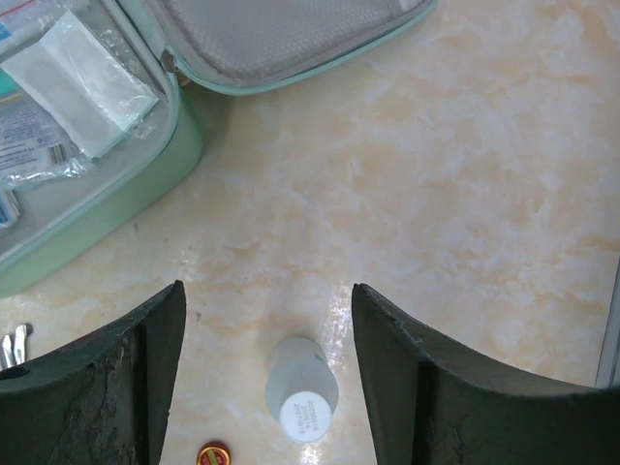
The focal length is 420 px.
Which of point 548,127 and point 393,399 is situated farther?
point 548,127

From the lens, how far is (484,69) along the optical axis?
343 millimetres

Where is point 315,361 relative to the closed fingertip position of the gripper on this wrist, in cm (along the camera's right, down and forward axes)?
(1.8, 6.0, 11.6)

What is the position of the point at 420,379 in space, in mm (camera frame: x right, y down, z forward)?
(21, 28, 82)

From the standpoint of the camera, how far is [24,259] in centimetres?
23.9

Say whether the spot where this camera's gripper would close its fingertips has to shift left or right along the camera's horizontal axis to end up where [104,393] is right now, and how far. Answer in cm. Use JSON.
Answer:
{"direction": "left", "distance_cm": 2.3}

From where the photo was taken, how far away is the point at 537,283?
34.1 centimetres

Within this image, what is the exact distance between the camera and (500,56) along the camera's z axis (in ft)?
1.129

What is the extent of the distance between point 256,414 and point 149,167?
0.201m

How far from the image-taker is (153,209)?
12.50 inches

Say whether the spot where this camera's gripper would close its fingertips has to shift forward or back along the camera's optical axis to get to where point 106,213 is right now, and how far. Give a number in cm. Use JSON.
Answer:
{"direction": "forward", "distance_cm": 11.3}

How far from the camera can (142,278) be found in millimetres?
315

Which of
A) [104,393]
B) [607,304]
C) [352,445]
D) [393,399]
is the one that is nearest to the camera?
[104,393]

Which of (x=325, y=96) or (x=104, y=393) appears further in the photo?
(x=325, y=96)

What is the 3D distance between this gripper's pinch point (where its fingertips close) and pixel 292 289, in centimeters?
17.8

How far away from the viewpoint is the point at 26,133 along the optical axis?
0.289 meters

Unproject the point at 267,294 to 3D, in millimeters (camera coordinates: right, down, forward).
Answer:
(-33, 47, 323)

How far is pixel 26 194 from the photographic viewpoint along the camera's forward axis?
300 mm

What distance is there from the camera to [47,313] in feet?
1.011

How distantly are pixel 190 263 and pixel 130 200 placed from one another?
0.071 meters

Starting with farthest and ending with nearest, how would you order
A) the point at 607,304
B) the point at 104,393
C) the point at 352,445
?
the point at 607,304 > the point at 352,445 > the point at 104,393

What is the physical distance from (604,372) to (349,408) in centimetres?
20.3

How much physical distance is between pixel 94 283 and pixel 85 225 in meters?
0.076

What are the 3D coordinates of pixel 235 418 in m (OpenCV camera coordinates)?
(-0.057, 0.143, 0.317)

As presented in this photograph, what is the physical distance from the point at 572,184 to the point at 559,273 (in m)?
0.071

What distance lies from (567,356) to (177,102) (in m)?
0.343
